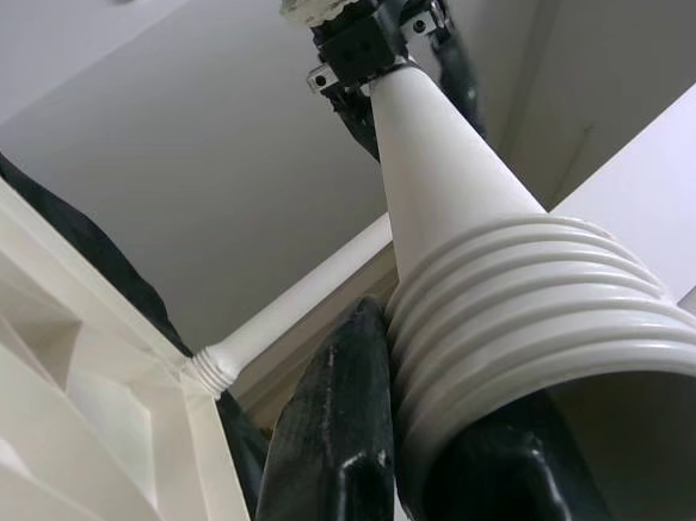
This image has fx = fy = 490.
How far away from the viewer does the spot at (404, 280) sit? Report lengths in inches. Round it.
3 in

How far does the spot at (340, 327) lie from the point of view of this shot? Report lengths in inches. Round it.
3 in

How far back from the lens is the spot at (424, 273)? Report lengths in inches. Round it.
3 in

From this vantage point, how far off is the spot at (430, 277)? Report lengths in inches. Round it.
3 in

